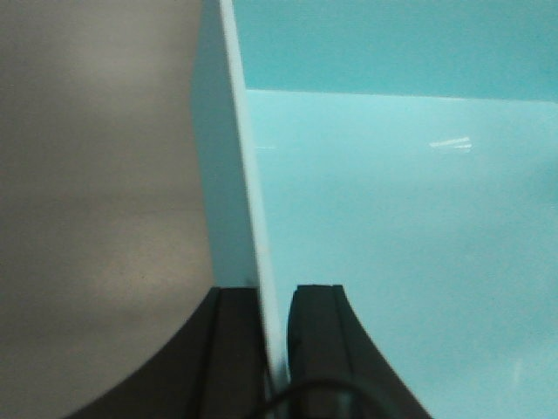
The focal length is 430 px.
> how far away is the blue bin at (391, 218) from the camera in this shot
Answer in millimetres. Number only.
240
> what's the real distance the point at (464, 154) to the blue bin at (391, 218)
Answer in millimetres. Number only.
70
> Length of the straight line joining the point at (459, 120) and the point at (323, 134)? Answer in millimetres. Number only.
96
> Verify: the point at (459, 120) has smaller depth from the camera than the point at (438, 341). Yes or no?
no
